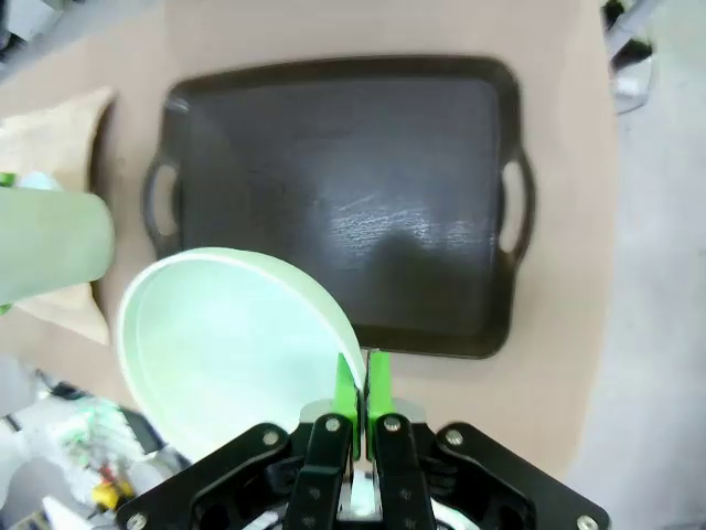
[request] how far is it point [163, 243] to point [118, 485]
[inches]
[reply] About 26.0 inches.
[request] depth from camera for point [565, 140]
[inches]
[reply] About 13.5 inches.
[request] Which is nearer to the camera, would you say: point [118, 485] or point [414, 192]?
[reply] Point [414, 192].
